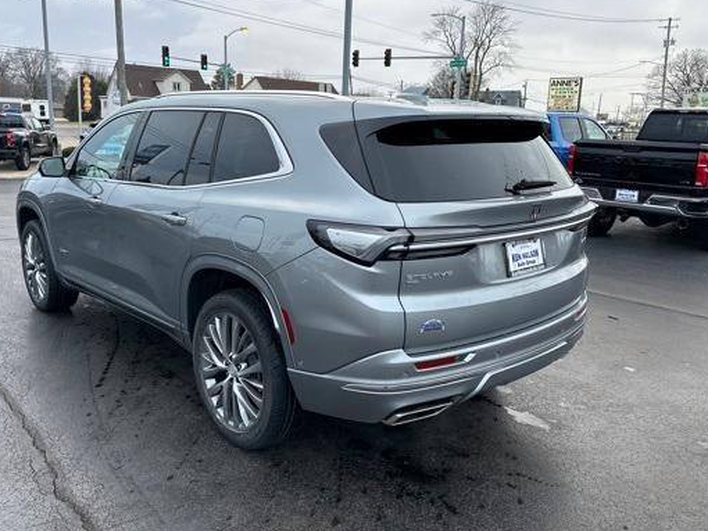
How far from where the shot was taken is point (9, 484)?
3005 mm

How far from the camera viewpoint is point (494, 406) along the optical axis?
13.2 feet

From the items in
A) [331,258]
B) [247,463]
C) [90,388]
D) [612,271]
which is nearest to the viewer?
[331,258]

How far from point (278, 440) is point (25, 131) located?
67.3 feet

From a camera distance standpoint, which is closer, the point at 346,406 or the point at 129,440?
the point at 346,406

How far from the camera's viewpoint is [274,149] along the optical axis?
10.4ft

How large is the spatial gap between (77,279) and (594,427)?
369 cm

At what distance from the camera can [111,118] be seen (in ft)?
15.2

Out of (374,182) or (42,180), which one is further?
(42,180)

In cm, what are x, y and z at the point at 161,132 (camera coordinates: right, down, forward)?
(-120, -83, 399)

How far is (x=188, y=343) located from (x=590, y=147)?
7.34 metres

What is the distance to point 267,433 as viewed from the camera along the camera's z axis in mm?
3191

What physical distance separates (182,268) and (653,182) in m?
7.22

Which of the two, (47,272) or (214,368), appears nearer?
(214,368)

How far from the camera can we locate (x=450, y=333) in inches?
110

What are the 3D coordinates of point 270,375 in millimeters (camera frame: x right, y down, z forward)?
(-401, 522, 3082)

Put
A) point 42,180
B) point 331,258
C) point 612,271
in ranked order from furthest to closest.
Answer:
point 612,271, point 42,180, point 331,258

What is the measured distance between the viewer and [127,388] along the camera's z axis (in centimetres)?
406

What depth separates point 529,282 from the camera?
3165 mm

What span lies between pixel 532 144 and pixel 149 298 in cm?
244

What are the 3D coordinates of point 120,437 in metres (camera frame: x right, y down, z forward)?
(-1.26, 0.92, 3.46)

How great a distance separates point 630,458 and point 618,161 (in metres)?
6.38

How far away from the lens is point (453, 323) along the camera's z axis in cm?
279
